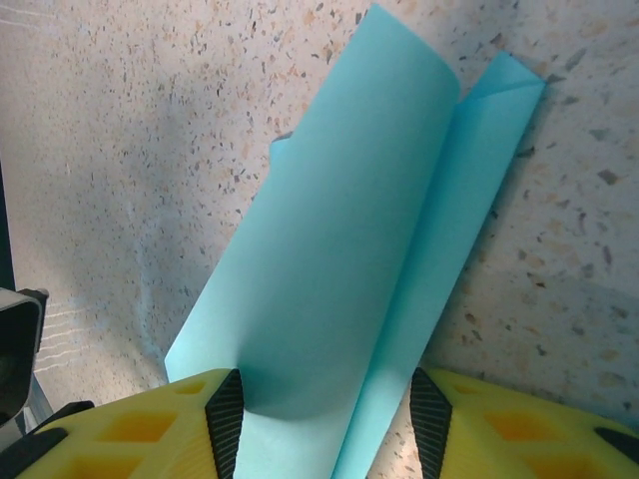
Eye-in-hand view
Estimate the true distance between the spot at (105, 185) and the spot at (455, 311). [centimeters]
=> 23.2 cm
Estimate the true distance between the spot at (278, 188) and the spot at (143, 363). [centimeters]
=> 19.5 cm
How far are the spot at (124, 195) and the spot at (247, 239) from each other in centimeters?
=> 16.5 cm
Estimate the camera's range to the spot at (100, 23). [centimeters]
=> 21.7 cm
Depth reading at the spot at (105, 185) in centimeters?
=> 24.2 cm
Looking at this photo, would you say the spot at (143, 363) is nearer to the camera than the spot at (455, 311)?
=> no
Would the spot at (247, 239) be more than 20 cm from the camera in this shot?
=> no
